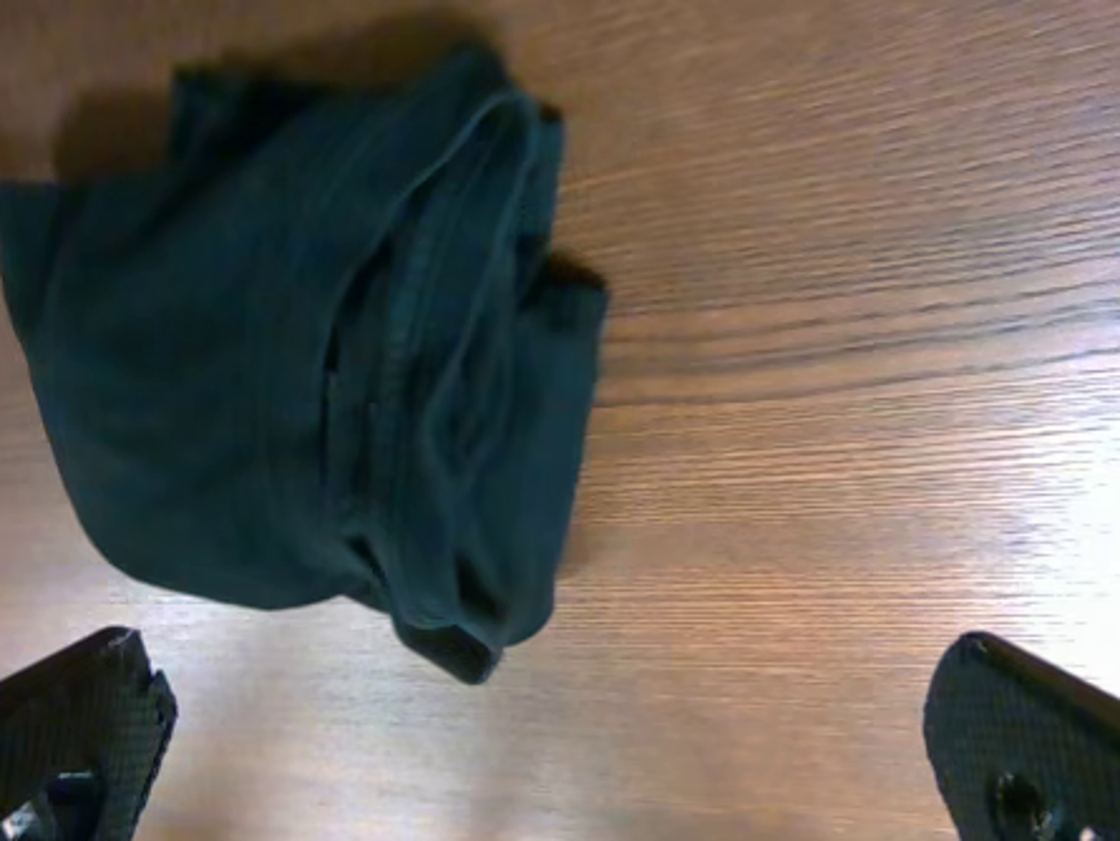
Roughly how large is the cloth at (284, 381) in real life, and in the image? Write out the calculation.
Real size ≈ 17.3 cm
Edge pixels: (40, 403), (594, 354)
Apparent size = √((594 - 40)² + (403 - 354)²) = 556 px
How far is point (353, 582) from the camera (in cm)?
23.9
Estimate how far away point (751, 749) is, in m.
0.30
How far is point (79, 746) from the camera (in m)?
0.08
